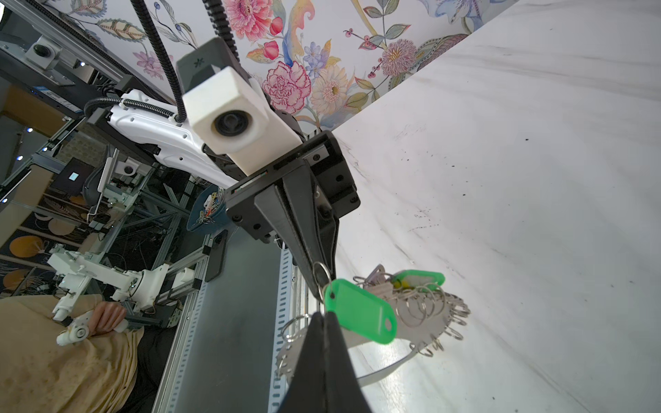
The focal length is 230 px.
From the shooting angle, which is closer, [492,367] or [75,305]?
[492,367]

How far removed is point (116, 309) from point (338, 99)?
3.149ft

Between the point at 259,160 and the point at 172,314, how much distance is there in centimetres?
98.1

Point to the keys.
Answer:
[376, 283]

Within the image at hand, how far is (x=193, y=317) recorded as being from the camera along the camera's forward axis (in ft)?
2.261

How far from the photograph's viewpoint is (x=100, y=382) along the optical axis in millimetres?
710

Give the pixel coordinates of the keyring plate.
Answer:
(432, 322)

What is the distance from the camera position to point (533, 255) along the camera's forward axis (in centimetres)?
27.6

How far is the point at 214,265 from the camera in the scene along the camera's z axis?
737mm

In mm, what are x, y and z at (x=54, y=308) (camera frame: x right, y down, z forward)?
(-771, 308, 667)

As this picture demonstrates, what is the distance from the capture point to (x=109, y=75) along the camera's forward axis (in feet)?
1.909

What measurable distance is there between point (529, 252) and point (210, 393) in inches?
25.14

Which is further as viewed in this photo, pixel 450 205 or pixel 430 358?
pixel 450 205

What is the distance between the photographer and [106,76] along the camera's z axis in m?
0.594

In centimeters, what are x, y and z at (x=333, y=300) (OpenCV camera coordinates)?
(0.6, 4.6, 10.8)

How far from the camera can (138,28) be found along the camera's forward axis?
54.2 cm

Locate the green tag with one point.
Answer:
[362,313]

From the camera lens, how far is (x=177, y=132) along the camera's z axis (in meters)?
0.317

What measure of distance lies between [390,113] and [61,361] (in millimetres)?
1154

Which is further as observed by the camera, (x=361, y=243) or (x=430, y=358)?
(x=361, y=243)
